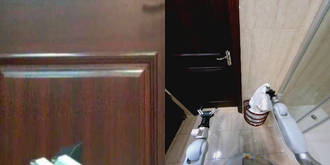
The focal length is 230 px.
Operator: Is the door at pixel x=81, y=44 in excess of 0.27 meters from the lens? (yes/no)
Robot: Yes
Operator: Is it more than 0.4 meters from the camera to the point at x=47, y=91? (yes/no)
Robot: Yes
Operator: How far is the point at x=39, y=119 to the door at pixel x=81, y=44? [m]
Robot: 0.185 meters
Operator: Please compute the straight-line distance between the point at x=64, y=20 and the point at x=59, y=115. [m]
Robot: 0.190 meters
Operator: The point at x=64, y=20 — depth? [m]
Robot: 0.622 meters
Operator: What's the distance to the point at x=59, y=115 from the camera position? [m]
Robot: 0.623 meters
